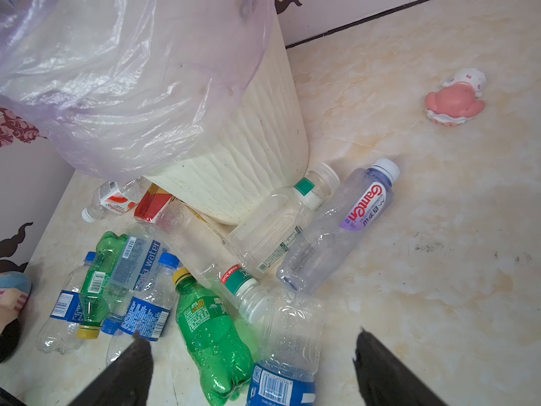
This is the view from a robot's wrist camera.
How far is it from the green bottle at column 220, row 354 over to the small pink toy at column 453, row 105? 39.0cm.
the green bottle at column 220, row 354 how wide 5.8cm.
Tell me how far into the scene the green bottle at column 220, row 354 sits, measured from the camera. 27.4cm.
